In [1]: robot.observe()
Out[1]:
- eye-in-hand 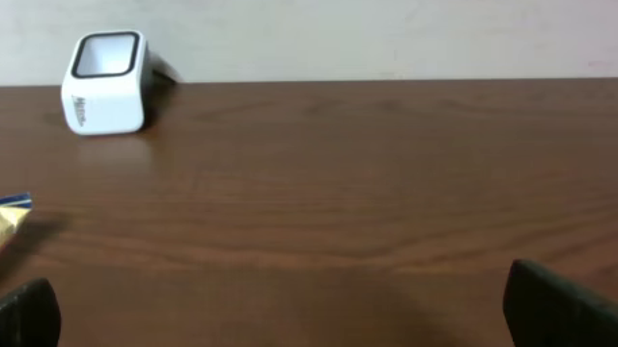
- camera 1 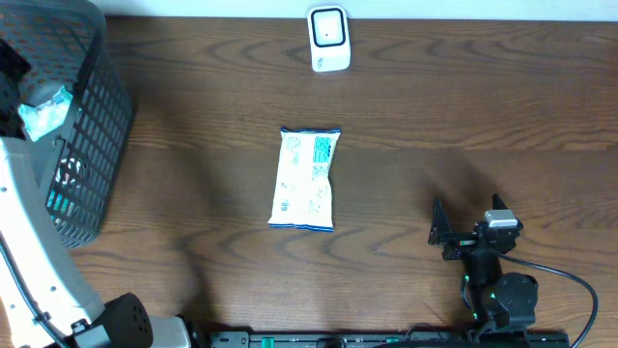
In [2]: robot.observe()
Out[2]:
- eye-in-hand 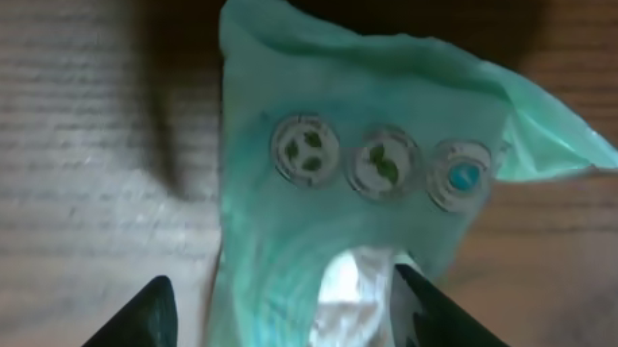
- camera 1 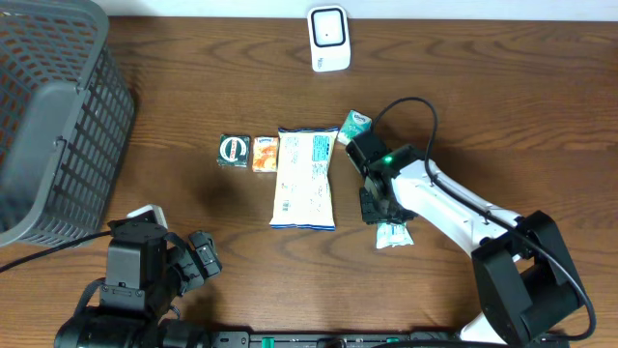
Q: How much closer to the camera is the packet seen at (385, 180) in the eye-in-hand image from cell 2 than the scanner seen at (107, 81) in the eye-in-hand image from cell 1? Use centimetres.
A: 38 cm
